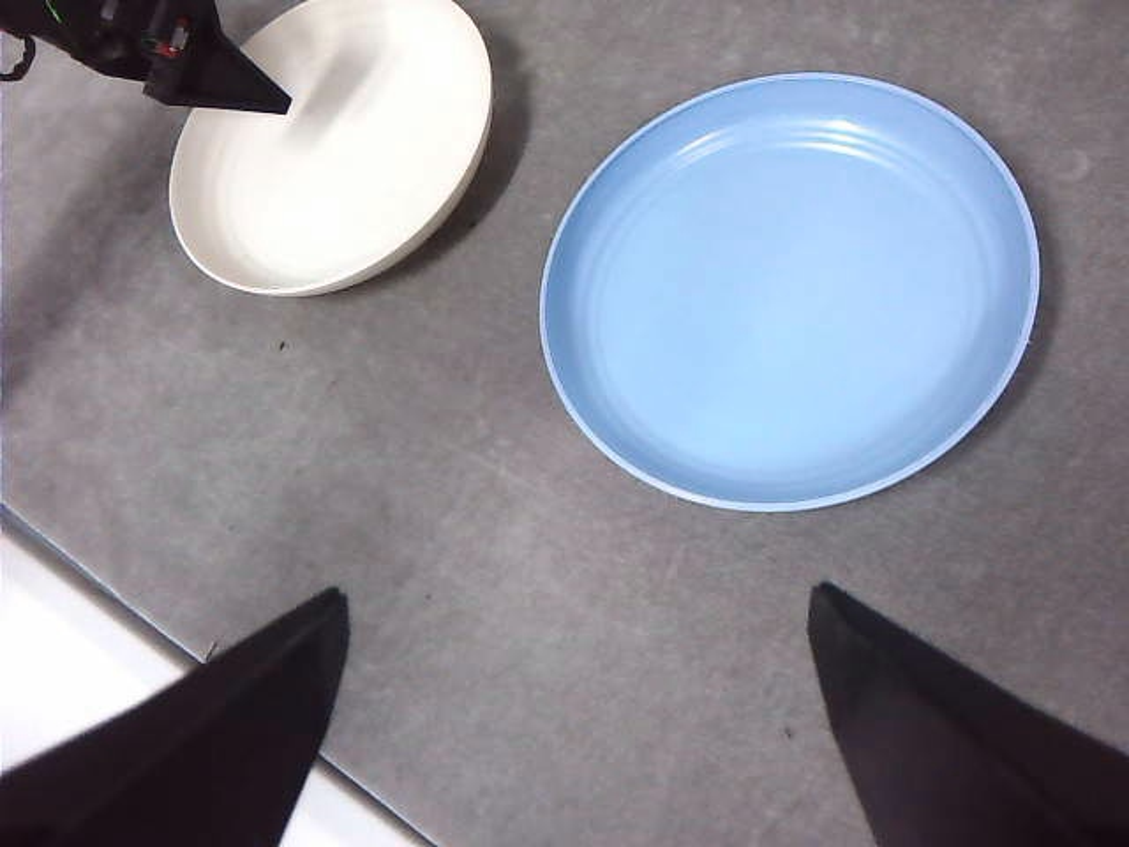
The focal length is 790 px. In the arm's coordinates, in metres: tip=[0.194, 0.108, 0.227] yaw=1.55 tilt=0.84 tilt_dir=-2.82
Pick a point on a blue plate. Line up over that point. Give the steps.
Blue plate: at (792, 292)
Spot straight below the gripper: (764, 706)
Gap right in the picture ≈ 0.027 m
Gap up in the picture ≈ 0.171 m
Picture right, in the arm's axes = (cos(yaw), sin(yaw)) = (cos(1.55), sin(1.55)) = (0.021, 1.000)
Picture up, in the arm's axes = (-sin(yaw), cos(yaw)) = (-1.000, 0.021)
Move = gap right × picture right + gap up × picture up = 0.027 × (0.021, 1.000) + 0.171 × (-1.000, 0.021) = (-0.170, 0.031) m
Target = tip + move = (0.194, 0.108) + (-0.170, 0.031) = (0.024, 0.139) m
Length of the move = √((-0.170)² + 0.031²) = 0.173 m
Lined up before moving (within 0.02 m)? 0.173 ≥ 0.02, so no
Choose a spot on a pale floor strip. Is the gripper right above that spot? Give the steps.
Pale floor strip: at (71, 673)
Spot straight below the gripper: (764, 706)
Gap right in the picture ≈ -0.336 m
Gap up in the picture ≈ 0.018 m
Picture right, in the arm's axes = (cos(yaw), sin(yaw)) = (cos(1.55), sin(1.55)) = (0.021, 1.000)
Picture up, in the arm's axes = (-sin(yaw), cos(yaw)) = (-1.000, 0.021)
Move = gap right × picture right + gap up × picture up = -0.336 × (0.021, 1.000) + 0.018 × (-1.000, 0.021) = (-0.025, -0.336) m
Target = tip + move = (0.194, 0.108) + (-0.025, -0.336) = (0.169, -0.228) m
Length of the move = √((-0.025)² + (-0.336)²) = 0.337 m
Lined up (within 0.02 m)? 0.337 ≥ 0.02, so no
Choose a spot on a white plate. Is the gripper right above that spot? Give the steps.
White plate: at (336, 152)
Spot straight below the gripper: (764, 706)
Gap right in the picture ≈ -0.215 m
Gap up in the picture ≈ 0.301 m
Picture right, in the arm's axes = (cos(yaw), sin(yaw)) = (cos(1.55), sin(1.55)) = (0.021, 1.000)
Picture up, in the arm's axes = (-sin(yaw), cos(yaw)) = (-1.000, 0.021)
Move = gap right × picture right + gap up × picture up = -0.215 × (0.021, 1.000) + 0.301 × (-1.000, 0.021) = (-0.306, -0.209) m
Target = tip + move = (0.194, 0.108) + (-0.306, -0.209) = (-0.112, -0.101) m
Length of the move = √((-0.306)² + (-0.209)²) = 0.371 m
Lined up (within 0.02 m)? 0.371 ≥ 0.02, so no
